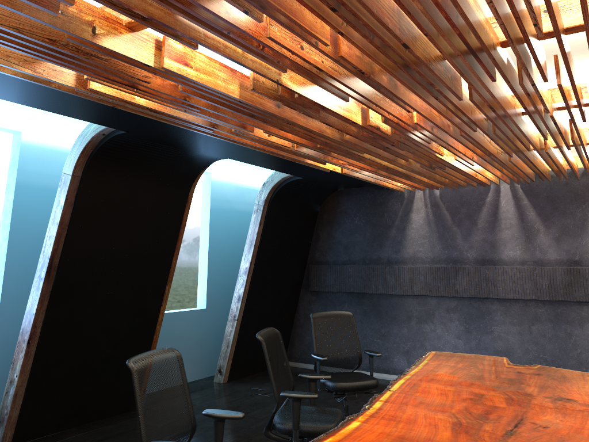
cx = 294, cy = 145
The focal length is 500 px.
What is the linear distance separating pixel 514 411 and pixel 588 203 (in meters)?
4.45

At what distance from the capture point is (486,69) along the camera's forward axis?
9.78ft

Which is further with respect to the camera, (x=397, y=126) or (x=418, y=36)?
(x=397, y=126)

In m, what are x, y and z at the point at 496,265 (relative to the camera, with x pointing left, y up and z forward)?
(-2.96, -1.76, 7.39)

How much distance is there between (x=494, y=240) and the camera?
7.47 meters

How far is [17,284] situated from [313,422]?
12.4ft

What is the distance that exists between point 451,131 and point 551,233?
3635 millimetres

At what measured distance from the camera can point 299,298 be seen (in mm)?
9053

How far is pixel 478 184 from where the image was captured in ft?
25.4

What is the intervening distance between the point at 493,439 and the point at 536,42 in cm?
227

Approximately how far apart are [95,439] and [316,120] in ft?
13.1

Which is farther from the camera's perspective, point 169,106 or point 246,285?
point 246,285

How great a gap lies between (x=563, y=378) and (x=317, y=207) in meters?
5.18

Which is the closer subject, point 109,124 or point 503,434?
point 503,434

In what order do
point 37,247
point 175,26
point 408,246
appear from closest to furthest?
point 175,26, point 37,247, point 408,246

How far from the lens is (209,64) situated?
10.9 ft

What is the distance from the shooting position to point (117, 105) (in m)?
3.76

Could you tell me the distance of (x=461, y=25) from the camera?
2.52m

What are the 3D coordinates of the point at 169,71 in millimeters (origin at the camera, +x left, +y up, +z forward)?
(746, 444, 3023)

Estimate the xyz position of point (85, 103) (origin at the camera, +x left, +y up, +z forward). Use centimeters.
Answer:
(169, 33, 407)

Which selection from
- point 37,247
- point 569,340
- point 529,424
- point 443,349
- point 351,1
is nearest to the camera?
point 351,1

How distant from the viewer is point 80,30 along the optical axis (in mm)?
2590

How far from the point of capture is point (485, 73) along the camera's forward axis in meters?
3.28
